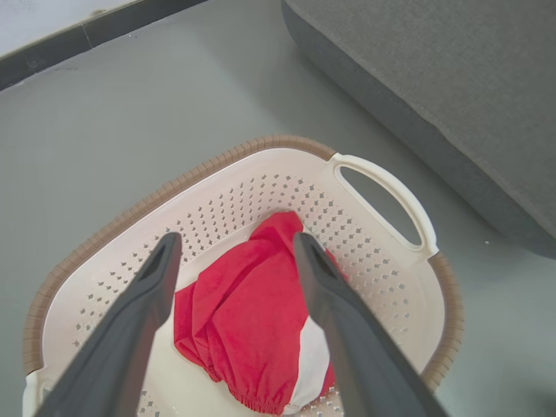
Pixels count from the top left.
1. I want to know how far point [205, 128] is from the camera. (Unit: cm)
45.9
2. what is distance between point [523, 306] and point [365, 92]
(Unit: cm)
38.0
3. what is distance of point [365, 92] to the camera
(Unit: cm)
42.6
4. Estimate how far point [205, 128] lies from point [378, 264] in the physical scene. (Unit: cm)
33.4
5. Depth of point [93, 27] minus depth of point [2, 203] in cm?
11.9
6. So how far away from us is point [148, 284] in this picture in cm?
7.5
